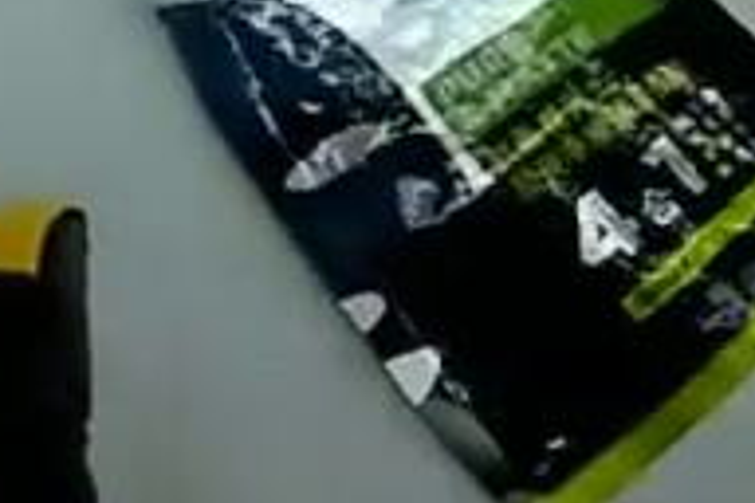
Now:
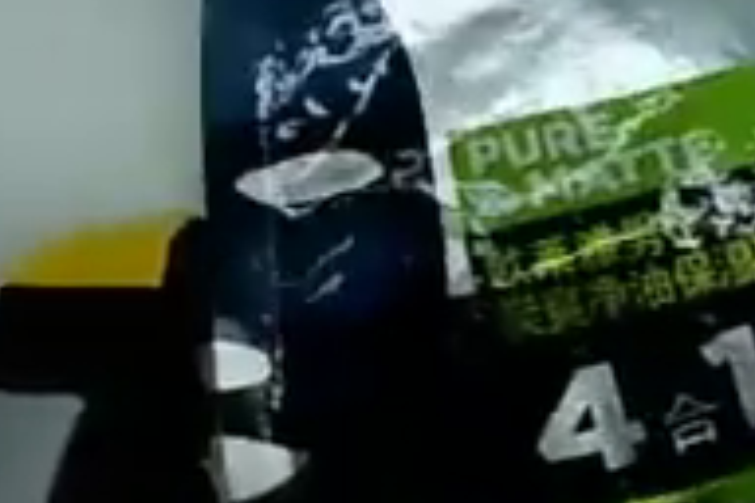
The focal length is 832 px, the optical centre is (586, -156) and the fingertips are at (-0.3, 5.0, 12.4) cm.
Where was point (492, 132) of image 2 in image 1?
[446, 74]
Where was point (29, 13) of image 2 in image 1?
[0, 1]
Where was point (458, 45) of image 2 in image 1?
[392, 25]
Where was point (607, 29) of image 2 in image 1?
out of view
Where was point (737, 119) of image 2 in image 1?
[599, 13]
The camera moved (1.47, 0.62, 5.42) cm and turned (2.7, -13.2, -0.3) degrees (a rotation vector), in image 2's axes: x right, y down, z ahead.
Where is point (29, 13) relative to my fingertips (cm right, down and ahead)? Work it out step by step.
In image 1: (0, 1)
Lens distortion: noticeable, but triangulation still works here
Corrected for the turn = (0, 1) rotated by (-2.7, 13.2, 0.3) degrees = (246, 19)
Disparity in x = 246 - 29 = 217 px
Pixels from centre = 246 - 586 = -340 px
Depth = (focal length * move right - pixels from centre * move ahead) / disparity = (832 * 1.47 - (-340) * 5.42) / 217 = (1223.04 - (-1842.8)) / 217 = 3065.84 / 217 = 14.1 cm
Right of the camera ≈ -11.5 cm
Down from the camera ≈ 3.5 cm
Offset = (right, down, depth) - fingertips = (-11.5, 3.5, 14.1) - (-0.3, 5.0, 12.4) = (-11.2, -1.5, 1.7) cm
Between the fingers? no
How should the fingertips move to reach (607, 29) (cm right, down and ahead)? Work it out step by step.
In image 1: out of view, so can't triangulate
Depth ≈ 14.4 cm
Right of the camera = (x - centre x) * depth / focal length = (607 - 586) * 14.4 / 832 = 0.4 cm
Down from the camera = (y - centre y) * depth / focal length = (29 - (-156)) * 14.4 / 832 = 3.2 cm
Offset = (right, down, depth) - fingertips = (0.4, 3.2, 14.4) - (-0.3, 5.0, 12.4) = (0.7, -1.8, 2.0) cm
Between the fingers? no
